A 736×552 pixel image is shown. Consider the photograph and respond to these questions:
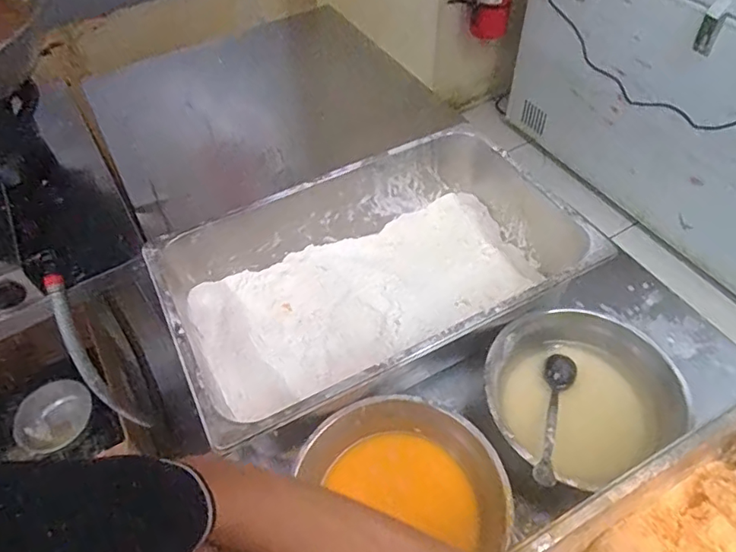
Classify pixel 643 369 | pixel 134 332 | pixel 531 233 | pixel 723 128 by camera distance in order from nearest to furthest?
1. pixel 643 369
2. pixel 531 233
3. pixel 134 332
4. pixel 723 128

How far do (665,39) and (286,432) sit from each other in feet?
5.89

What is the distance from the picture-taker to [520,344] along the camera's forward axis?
73.0 cm

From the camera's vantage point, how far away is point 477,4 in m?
2.36

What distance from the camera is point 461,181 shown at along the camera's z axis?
902mm

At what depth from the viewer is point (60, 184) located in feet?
3.59

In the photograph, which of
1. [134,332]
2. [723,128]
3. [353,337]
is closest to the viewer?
[353,337]

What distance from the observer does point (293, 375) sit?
2.407 ft

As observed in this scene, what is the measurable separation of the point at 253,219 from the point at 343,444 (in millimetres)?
344

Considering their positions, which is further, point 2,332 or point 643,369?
point 2,332

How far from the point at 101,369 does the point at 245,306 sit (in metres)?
0.41

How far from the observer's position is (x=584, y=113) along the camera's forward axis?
6.956 feet

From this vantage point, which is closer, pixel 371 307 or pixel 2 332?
pixel 371 307

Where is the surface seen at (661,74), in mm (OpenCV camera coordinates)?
(974, -671, 1774)

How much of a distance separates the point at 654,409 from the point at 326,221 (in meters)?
0.52

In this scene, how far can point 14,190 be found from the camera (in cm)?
106.8

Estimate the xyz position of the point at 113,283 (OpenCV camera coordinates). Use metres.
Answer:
(-0.445, 0.013, 0.934)

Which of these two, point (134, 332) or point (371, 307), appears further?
point (134, 332)

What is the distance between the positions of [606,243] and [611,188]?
1.59m

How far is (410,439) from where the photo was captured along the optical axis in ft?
2.12

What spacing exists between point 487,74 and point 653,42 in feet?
3.25

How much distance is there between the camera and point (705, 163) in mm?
1808

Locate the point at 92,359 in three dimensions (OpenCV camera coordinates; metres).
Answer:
(-0.519, 0.157, 1.004)
